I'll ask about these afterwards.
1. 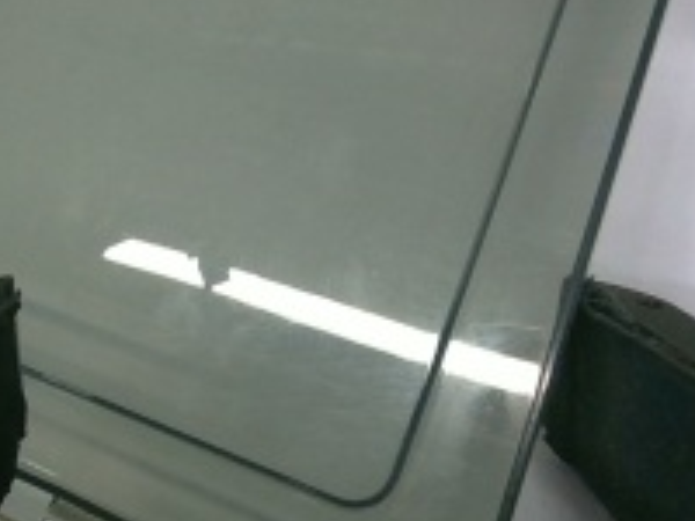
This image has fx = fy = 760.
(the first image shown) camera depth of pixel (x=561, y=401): 9.6cm
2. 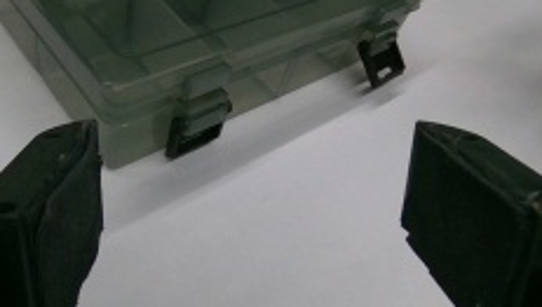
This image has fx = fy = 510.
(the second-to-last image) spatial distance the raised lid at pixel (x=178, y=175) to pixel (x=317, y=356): 4.3cm
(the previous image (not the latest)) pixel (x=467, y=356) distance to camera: 11.4cm
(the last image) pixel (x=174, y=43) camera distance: 19.2cm
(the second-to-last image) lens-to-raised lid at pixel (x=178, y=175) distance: 13.5cm
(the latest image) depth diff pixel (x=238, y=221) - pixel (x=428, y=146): 11.2cm
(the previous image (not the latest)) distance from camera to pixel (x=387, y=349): 11.6cm
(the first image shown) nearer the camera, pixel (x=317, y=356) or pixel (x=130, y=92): pixel (x=317, y=356)
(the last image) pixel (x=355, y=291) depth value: 20.4cm
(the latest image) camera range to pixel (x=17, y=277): 6.8cm
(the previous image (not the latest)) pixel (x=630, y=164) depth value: 12.3cm
